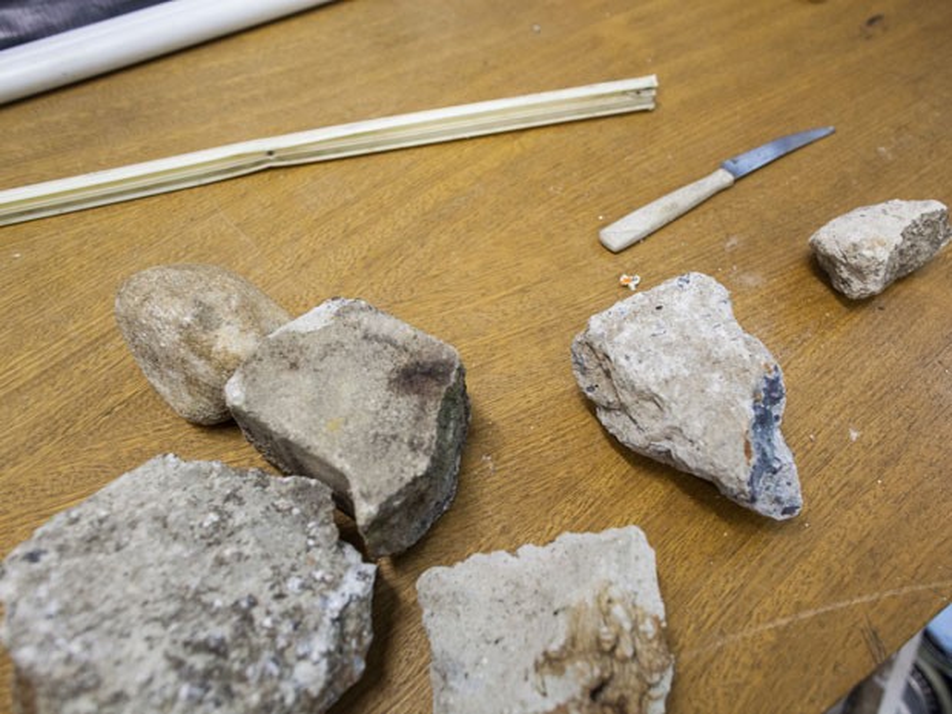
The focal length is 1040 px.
closest between the rounded beige stone at (194, 332) and the knife at (700, 191): rounded beige stone
the chunk of rock with dark stain at (361, 415) depth value (millimeters): 574
measured depth of the spot at (393, 231) (millimeters): 754
the spot at (204, 185)/the spot at (599, 419) farther from lens: spot at (204, 185)
